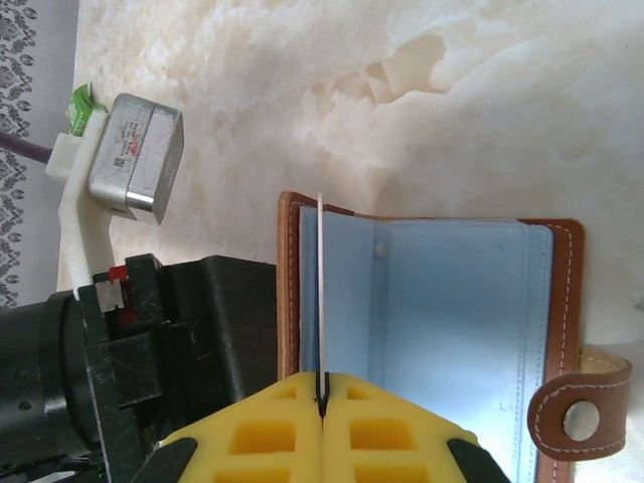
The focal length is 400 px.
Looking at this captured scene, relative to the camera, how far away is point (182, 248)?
0.304 metres

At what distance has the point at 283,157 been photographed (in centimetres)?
22.7

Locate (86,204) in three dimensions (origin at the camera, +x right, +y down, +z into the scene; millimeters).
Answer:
(-86, -15, 143)

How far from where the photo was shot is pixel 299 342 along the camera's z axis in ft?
0.360

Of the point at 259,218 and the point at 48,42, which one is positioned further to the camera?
the point at 48,42

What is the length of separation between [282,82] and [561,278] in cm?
17.9

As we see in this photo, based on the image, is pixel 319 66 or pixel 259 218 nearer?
pixel 319 66

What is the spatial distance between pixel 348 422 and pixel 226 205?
0.704 feet

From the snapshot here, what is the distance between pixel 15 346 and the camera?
0.423ft

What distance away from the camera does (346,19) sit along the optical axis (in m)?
0.197

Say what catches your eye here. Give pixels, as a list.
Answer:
- credit card (320, 292)

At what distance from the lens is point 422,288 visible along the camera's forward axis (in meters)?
0.142

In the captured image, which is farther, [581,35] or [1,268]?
[1,268]

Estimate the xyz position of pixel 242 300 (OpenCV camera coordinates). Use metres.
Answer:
(-0.029, 0.019, 0.141)

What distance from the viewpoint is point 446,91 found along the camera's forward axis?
0.525ft

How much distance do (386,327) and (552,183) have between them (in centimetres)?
7.6

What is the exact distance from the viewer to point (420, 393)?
14.1 centimetres

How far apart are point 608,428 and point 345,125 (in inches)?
6.15
